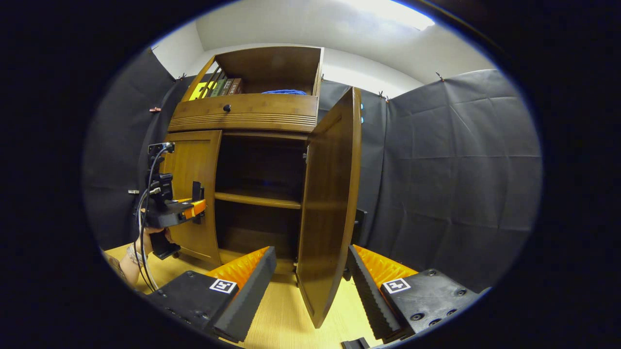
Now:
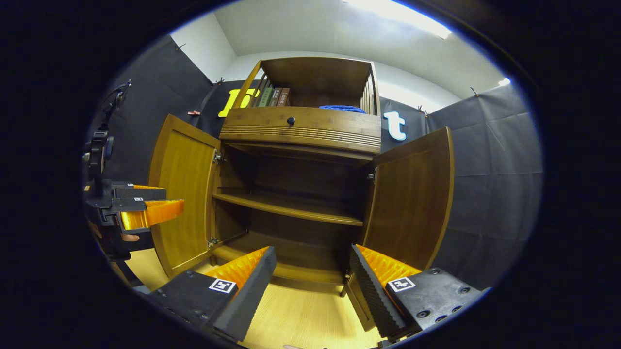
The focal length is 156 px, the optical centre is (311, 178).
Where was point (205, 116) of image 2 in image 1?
[165, 112]
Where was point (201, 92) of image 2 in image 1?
[163, 88]
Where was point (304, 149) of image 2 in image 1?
[238, 134]
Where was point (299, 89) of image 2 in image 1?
[252, 79]
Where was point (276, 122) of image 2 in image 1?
[215, 110]
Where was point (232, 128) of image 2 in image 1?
[177, 120]
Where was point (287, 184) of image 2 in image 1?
[237, 173]
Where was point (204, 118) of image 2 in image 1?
[164, 113]
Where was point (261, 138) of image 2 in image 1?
[201, 127]
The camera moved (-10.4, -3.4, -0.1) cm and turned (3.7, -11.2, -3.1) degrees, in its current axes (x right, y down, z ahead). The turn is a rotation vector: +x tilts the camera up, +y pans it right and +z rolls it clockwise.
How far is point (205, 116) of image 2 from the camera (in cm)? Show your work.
Same point in image 1: (165, 112)
Lens distortion: too large to triangulate
Depth by eye ≈ 85.8 cm
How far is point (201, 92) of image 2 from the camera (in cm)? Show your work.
Same point in image 1: (163, 88)
Lens distortion: too large to triangulate
Depth by eye ≈ 80.2 cm
